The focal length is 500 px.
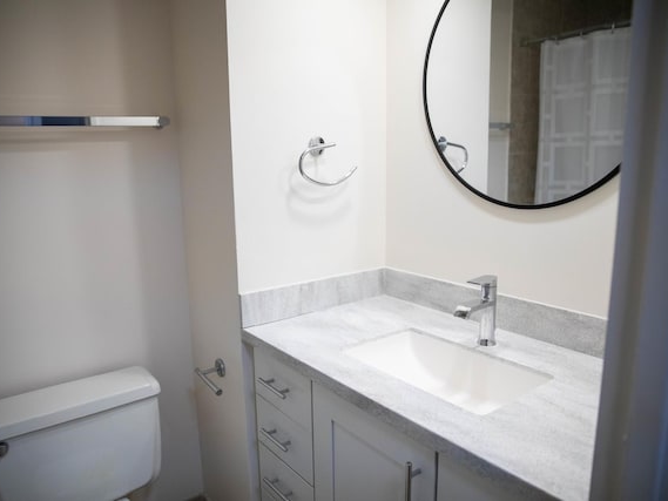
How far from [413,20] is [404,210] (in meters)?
0.60

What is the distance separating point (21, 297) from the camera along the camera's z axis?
1536 millimetres

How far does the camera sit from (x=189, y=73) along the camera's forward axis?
1593 mm

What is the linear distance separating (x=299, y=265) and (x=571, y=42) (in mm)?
941

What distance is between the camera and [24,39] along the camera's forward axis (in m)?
1.45

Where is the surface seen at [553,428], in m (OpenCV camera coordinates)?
(0.40, 0.32, 0.92)

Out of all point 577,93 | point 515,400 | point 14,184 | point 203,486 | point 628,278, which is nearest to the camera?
point 628,278

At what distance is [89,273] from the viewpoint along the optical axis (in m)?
1.64

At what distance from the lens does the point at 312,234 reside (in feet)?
5.24

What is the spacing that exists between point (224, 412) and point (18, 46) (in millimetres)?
1302

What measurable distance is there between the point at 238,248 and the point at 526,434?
89cm

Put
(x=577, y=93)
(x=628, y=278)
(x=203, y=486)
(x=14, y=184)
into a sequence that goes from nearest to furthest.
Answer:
(x=628, y=278)
(x=577, y=93)
(x=14, y=184)
(x=203, y=486)

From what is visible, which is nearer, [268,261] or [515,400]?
[515,400]

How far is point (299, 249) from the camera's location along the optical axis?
1575 millimetres

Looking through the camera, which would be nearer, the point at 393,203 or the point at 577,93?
the point at 577,93

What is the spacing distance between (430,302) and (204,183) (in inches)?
32.2

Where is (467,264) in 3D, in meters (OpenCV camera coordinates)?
(0.40, 0.04, 1.52)

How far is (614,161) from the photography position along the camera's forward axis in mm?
1145

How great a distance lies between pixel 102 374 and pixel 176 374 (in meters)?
0.29

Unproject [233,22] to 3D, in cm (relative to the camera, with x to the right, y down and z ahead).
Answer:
(-27, -61, 134)

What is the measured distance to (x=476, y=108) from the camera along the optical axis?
145 cm

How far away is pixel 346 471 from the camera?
3.84ft

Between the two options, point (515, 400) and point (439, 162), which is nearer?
point (515, 400)
